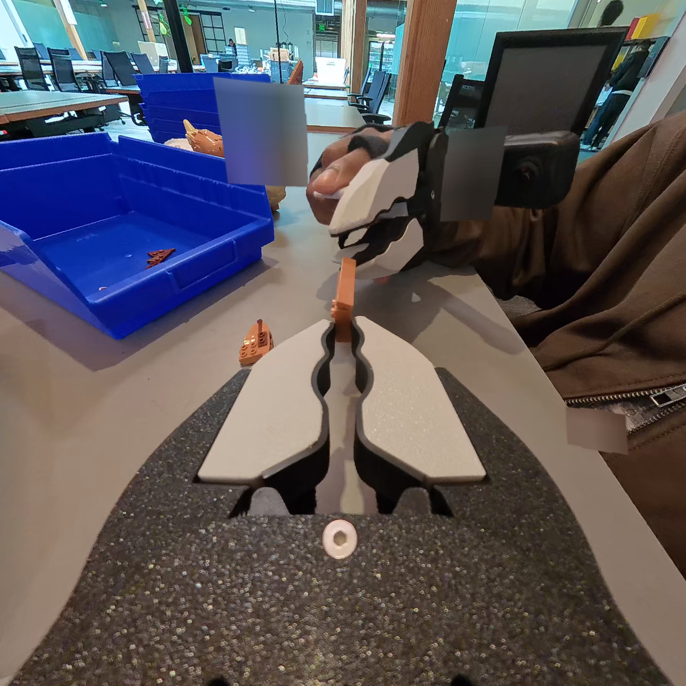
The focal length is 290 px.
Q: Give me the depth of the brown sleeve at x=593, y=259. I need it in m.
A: 0.326 metres
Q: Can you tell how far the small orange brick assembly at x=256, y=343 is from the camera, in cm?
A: 24.4 centimetres
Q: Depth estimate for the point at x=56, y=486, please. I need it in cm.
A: 16.7 centimetres
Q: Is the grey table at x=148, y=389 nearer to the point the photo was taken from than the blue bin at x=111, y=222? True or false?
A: True
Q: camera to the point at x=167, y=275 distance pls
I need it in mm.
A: 248 millimetres
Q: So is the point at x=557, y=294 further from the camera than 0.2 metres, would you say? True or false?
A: True
